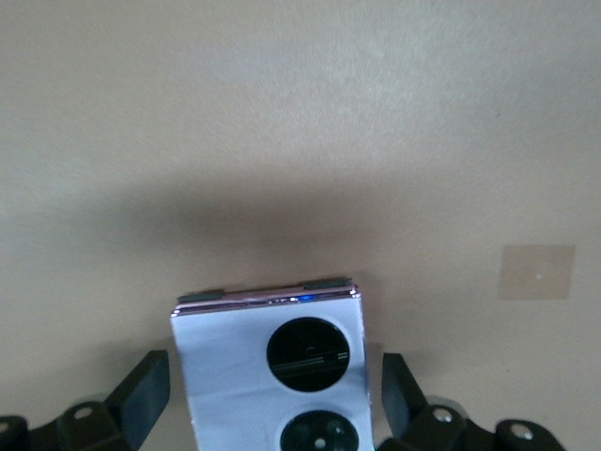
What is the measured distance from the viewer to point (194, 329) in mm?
139

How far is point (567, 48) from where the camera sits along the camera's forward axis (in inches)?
5.28

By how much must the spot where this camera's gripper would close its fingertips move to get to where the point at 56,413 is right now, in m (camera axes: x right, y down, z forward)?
(-0.104, 0.027, 0.003)

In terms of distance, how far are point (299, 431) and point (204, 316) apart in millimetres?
61

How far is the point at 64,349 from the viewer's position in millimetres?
161

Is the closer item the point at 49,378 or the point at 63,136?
the point at 63,136

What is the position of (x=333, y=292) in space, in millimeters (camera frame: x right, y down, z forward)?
(12, 26, 142)

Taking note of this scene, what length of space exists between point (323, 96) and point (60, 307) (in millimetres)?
143

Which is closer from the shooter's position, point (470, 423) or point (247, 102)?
point (470, 423)

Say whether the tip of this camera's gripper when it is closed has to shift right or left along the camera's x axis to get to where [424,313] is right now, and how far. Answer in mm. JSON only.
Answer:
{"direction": "right", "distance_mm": 63}

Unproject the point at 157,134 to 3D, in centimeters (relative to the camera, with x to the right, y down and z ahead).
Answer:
(-5.7, -3.6, 14.2)

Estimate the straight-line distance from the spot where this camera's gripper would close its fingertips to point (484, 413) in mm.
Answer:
97

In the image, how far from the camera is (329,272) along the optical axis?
0.153 metres

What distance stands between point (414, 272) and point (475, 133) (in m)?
0.060

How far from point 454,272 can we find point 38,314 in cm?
18.0

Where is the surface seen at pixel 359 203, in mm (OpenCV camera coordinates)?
(23, -9, 147)

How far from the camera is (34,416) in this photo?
168mm

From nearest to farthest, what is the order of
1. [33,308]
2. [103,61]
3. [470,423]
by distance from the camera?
[470,423]
[103,61]
[33,308]

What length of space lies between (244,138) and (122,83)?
51 mm

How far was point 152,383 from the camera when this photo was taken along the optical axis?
0.440ft

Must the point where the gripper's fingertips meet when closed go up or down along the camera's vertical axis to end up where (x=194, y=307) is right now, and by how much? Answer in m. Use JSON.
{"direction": "up", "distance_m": 0.028}

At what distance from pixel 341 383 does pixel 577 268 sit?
11.0 centimetres

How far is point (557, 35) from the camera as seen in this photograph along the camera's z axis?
0.133 m

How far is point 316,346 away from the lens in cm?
14.0

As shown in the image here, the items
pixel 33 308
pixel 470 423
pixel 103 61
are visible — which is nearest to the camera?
pixel 470 423

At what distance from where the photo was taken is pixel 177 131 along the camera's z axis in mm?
142

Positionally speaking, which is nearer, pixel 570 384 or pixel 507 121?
pixel 507 121
